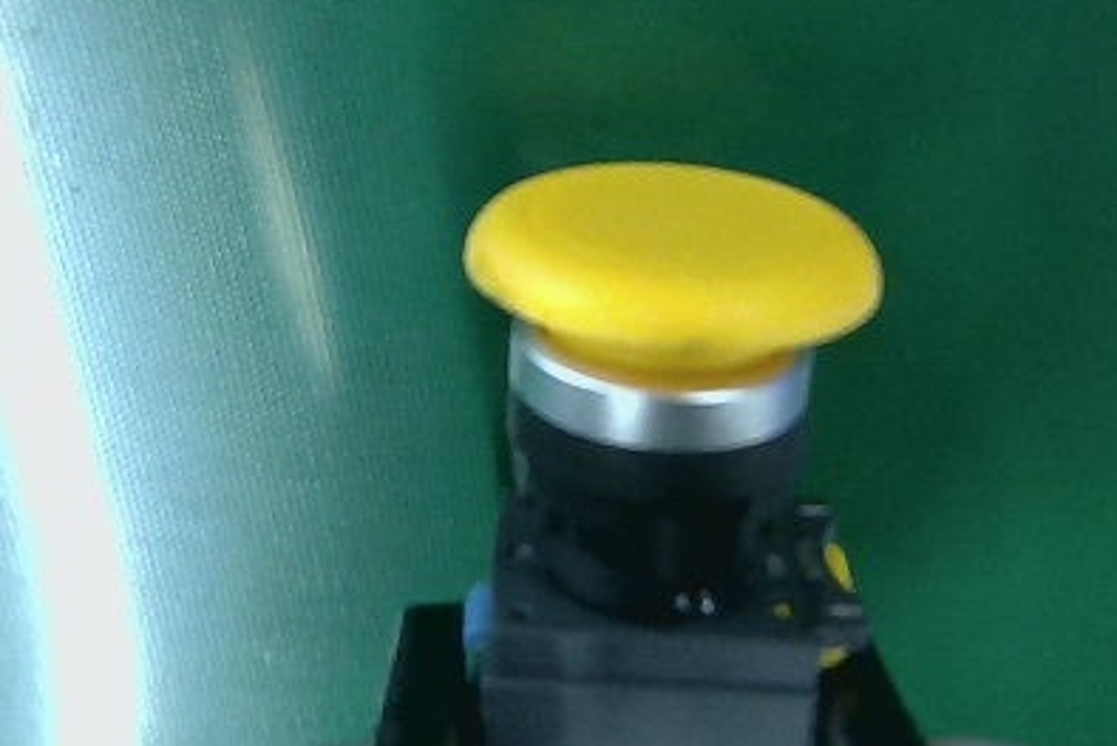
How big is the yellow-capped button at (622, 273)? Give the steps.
Actual size ≈ 4.2 cm
Endpoints: (469, 273), (880, 273)
Apparent size = 880 − 469 = 411 px
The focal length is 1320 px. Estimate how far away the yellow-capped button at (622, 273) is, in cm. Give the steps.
Distance = focal length × actual size ÷ apparent size = 1320 × 4.2 ÷ 411 = 13.5 cm
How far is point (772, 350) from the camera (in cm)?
12.7
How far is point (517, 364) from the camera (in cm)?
13.6
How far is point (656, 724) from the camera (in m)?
0.13
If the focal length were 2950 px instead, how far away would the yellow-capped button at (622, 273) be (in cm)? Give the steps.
Distance = focal length × actual size ÷ apparent size = 2950 × 4.2 ÷ 411 = 30.1 cm
